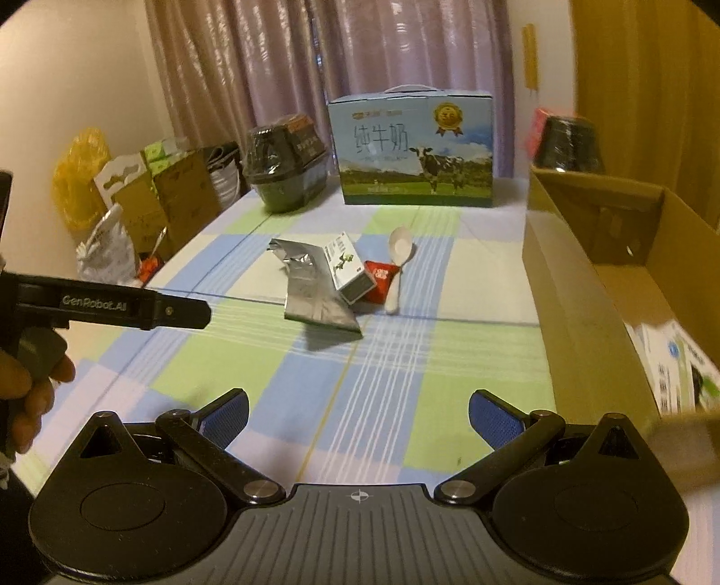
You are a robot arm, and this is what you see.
Say how far the surface at x=393, y=55 is from the surface at x=532, y=196. (in inches) A rough figure will do.
About 48in
Say how far the surface at x=560, y=155 is from the surface at x=451, y=177. (in inches) A rough figure will do.
About 7in
Say how far the surface at x=321, y=313 is from the surface at x=181, y=549. (in inches) A rough figure will do.
About 12in
For this image, determine the depth of the surface at x=303, y=375. (in inches) A rough figure will do.
About 13in
distance camera the surface at x=393, y=55
(in inches) A rough figure will do.
About 43in
How far does the surface at x=532, y=196 lie from the point of view of this shot? (in inches) A rough figure will do.
About 13in
how much farther is the surface at x=560, y=155 compared to the surface at x=181, y=549
(in inches) A rough figure will do.
About 14in
